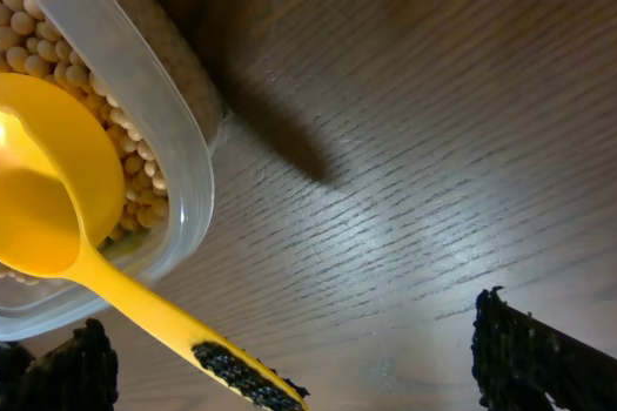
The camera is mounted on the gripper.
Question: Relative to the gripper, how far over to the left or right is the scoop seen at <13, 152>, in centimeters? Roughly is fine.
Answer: 9 cm to the left

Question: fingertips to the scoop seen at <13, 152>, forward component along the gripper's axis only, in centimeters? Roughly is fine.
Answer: ~5 cm

